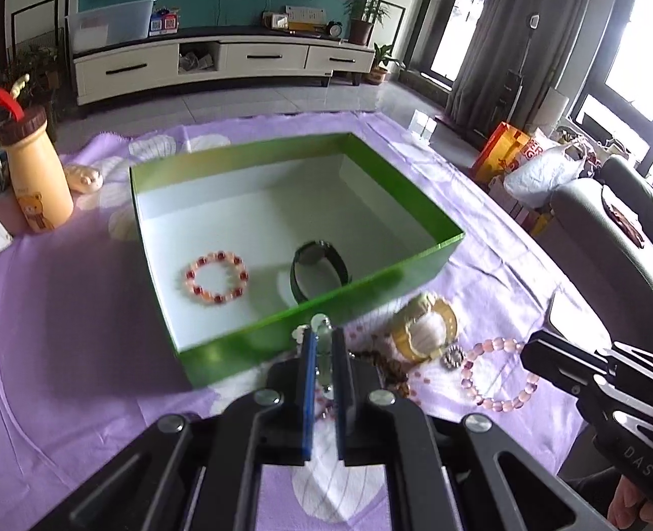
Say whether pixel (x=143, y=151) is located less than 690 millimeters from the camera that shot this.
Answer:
yes
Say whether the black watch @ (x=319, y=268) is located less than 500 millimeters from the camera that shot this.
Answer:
yes
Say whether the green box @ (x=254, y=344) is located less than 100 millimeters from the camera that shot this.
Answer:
no
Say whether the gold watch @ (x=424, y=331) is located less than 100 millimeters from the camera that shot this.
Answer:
no
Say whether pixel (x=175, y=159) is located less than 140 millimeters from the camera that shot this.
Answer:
no
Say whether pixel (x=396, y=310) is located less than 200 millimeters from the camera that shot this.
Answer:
no
